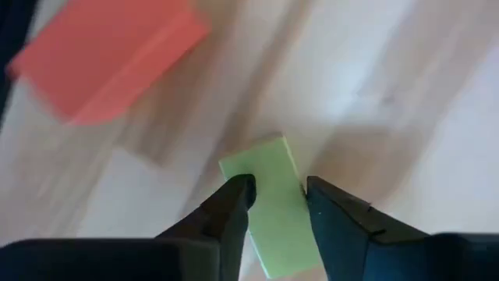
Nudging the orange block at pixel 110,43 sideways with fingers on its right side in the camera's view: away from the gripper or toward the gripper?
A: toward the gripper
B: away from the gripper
B

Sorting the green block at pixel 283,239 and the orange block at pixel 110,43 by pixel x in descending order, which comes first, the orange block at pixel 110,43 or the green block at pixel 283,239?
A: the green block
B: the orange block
A

